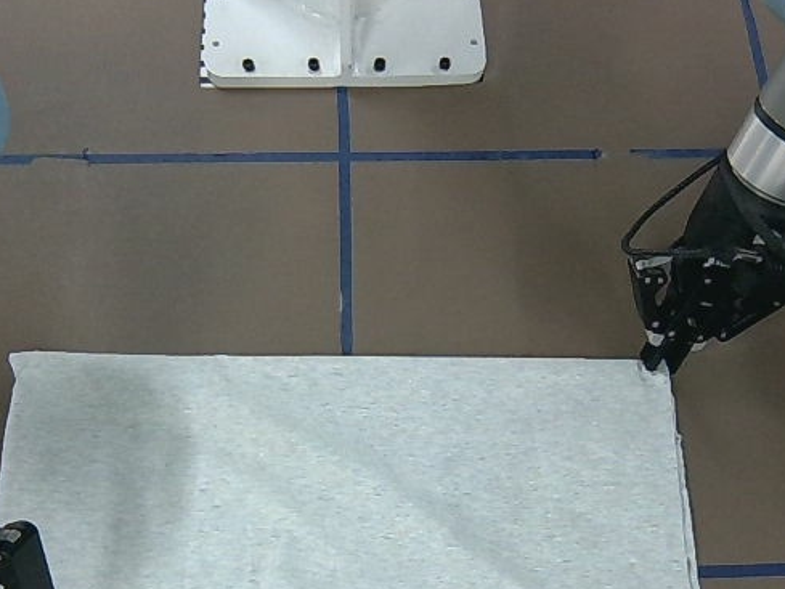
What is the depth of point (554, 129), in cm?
102.3
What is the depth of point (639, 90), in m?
1.047
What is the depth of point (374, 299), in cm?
93.8
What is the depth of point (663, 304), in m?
0.855
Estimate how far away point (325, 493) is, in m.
0.854
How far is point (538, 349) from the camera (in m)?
0.923
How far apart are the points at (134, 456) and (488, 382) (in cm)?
28.5
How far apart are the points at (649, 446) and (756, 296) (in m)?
0.143
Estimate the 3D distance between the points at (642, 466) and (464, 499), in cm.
14.1
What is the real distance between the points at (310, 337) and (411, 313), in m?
0.088
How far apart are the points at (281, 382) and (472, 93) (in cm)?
34.7
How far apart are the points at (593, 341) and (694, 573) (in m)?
0.216
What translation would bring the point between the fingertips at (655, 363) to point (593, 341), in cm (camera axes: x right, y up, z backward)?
-4.8, 2.0, -2.3
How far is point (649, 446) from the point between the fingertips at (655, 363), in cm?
8.0
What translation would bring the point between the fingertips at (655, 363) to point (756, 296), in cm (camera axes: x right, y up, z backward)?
6.8, 4.9, 4.9
